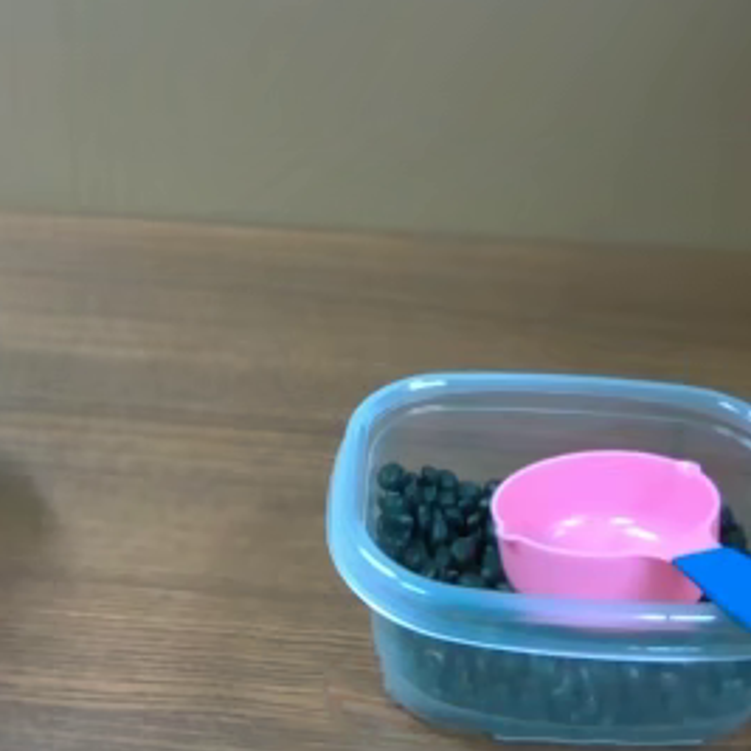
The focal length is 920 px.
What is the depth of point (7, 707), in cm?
28.7
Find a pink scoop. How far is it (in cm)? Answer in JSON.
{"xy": [603, 513], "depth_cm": 32.2}
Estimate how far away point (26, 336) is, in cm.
48.6
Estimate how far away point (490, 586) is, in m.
0.292
